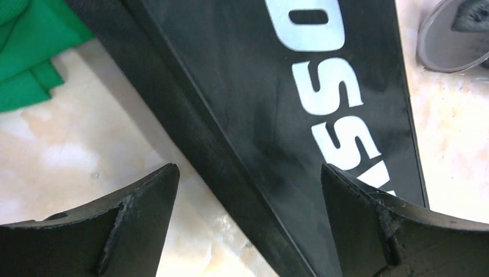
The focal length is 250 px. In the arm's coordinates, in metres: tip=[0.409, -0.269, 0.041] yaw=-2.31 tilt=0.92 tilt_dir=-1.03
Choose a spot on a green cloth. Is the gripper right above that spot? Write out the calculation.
Green cloth: at (43, 29)
Going straight down, the gripper lands at: (247, 170)
Offset right in the picture ≈ -0.102 m
Offset up in the picture ≈ 0.070 m
Picture right, in the arm's axes = (cos(yaw), sin(yaw)) = (cos(-2.31), sin(-2.31)) = (-0.674, -0.739)
Picture up, in the arm's axes = (-sin(yaw), cos(yaw)) = (0.739, -0.674)
Move = offset right × picture right + offset up × picture up = -0.102 × (-0.674, -0.739) + 0.070 × (0.739, -0.674) = (0.120, 0.028) m
Target = tip + move = (0.409, -0.269) + (0.120, 0.028) = (0.529, -0.241) m
Length of the move = √(0.120² + 0.028²) = 0.123 m
Lined up (within 0.02 m)? 0.123 ≥ 0.02, so no
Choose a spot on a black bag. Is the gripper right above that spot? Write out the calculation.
Black bag: at (267, 78)
Going straight down, the gripper lands at: (247, 170)
Offset right in the picture ≈ 0.010 m
Offset up in the picture ≈ 0.055 m
Picture right, in the arm's axes = (cos(yaw), sin(yaw)) = (cos(-2.31), sin(-2.31)) = (-0.674, -0.739)
Picture up, in the arm's axes = (-sin(yaw), cos(yaw)) = (0.739, -0.674)
Move = offset right × picture right + offset up × picture up = 0.010 × (-0.674, -0.739) + 0.055 × (0.739, -0.674) = (0.034, -0.044) m
Target = tip + move = (0.409, -0.269) + (0.034, -0.044) = (0.443, -0.313) m
Length of the move = √(0.034² + (-0.044)²) = 0.056 m
Lined up (within 0.02 m)? 0.056 ≥ 0.02, so no
